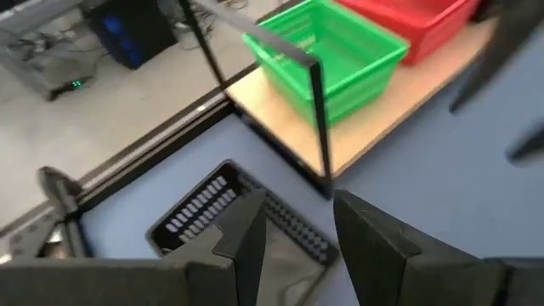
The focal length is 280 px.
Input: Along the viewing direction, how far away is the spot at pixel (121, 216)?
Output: 34.2 centimeters
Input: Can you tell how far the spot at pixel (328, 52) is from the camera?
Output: 35.2 centimeters
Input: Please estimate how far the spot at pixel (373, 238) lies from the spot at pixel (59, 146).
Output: 217.9 centimeters
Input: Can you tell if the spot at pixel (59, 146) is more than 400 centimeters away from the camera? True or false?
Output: False
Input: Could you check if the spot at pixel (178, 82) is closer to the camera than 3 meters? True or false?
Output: True
